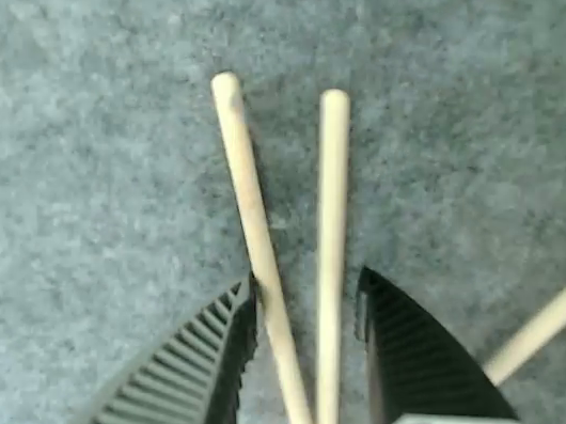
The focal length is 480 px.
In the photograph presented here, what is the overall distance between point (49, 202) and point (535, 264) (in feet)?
0.380

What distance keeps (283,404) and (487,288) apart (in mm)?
63

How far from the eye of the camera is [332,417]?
13.5cm

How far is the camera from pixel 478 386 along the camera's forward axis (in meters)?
0.085

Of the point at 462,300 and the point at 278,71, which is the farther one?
the point at 462,300

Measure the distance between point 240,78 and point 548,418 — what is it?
12.6 cm

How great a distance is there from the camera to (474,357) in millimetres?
128

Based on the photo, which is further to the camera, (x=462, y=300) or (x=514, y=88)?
(x=462, y=300)

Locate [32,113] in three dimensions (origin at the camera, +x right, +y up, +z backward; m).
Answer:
(-0.053, 0.021, -0.103)

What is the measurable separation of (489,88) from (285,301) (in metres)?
0.068

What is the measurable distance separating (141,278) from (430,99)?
0.258 ft

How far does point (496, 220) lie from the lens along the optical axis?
11.3 centimetres

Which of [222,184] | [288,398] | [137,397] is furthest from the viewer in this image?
[288,398]

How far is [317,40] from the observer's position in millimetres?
98

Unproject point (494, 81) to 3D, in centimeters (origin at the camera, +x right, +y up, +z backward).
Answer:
(4.5, 2.7, -10.1)

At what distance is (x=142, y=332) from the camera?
0.408ft

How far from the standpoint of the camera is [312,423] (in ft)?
0.450

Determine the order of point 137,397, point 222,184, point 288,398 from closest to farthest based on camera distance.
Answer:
1. point 137,397
2. point 222,184
3. point 288,398

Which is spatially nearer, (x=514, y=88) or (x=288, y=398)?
(x=514, y=88)

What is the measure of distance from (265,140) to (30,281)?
0.220 feet

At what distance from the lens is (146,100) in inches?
4.02

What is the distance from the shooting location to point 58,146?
106 millimetres

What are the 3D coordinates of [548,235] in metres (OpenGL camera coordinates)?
(0.064, -0.006, -0.114)
